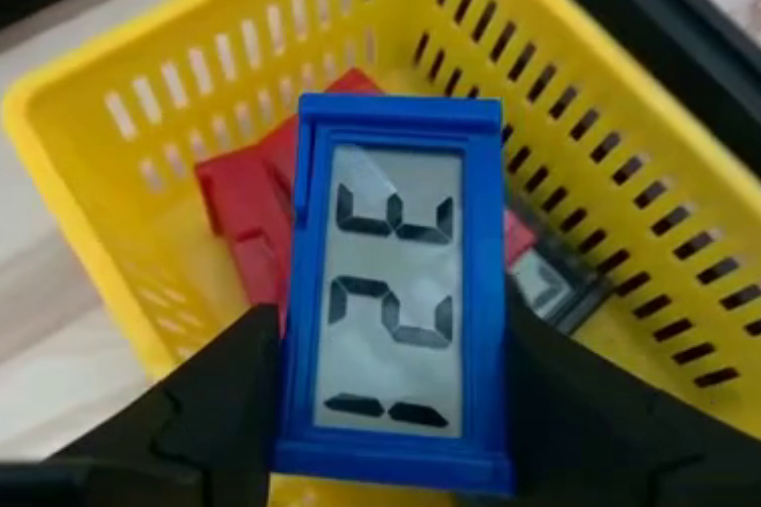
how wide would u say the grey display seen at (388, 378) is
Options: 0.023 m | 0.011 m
0.023 m
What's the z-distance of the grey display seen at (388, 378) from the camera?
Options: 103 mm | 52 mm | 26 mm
103 mm
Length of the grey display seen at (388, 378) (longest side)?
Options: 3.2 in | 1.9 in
1.9 in
